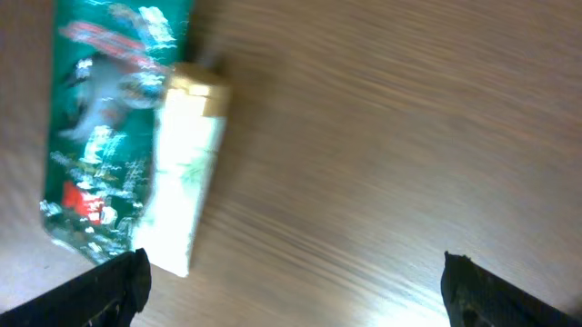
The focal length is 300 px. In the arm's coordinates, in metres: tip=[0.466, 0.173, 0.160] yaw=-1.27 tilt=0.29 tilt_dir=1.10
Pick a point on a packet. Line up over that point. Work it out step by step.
Packet: at (120, 37)
Where the gripper would land: (331, 161)
Offset right in the image ≈ -0.176 m
Offset up in the image ≈ 0.103 m
Image right, in the arm's axes = (cos(yaw), sin(yaw)) = (cos(-1.27), sin(-1.27)) = (0.296, -0.955)
Image up, in the arm's axes = (-sin(yaw), cos(yaw)) = (0.955, 0.296)
Move = offset right × image right + offset up × image up = -0.176 × (0.296, -0.955) + 0.103 × (0.955, 0.296) = (0.046, 0.199) m
New position = tip + move = (0.466, 0.173) + (0.046, 0.199) = (0.512, 0.372) m
Distance to move = √(0.046² + 0.199²) = 0.204 m
Lined up to begin with (within 0.02 m)? 0.204 ≥ 0.02, so no
